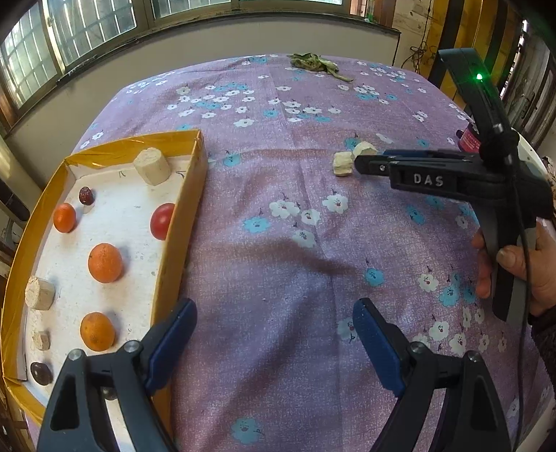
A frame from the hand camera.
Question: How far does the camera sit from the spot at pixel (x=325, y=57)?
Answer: 45.5 centimeters

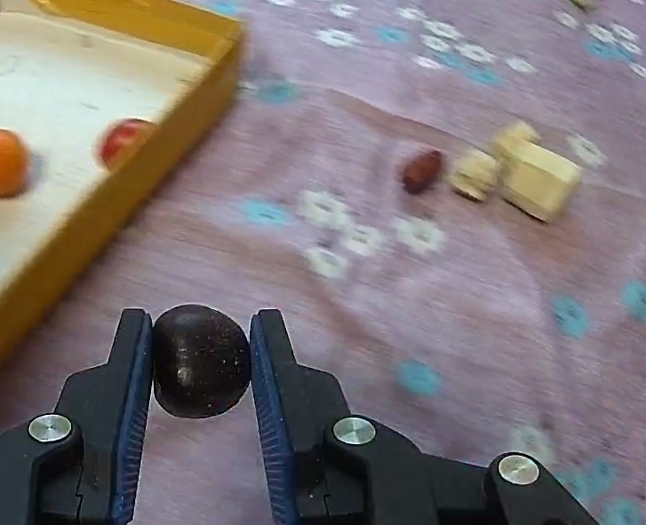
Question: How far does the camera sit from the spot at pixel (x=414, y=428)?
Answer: 20.9 centimeters

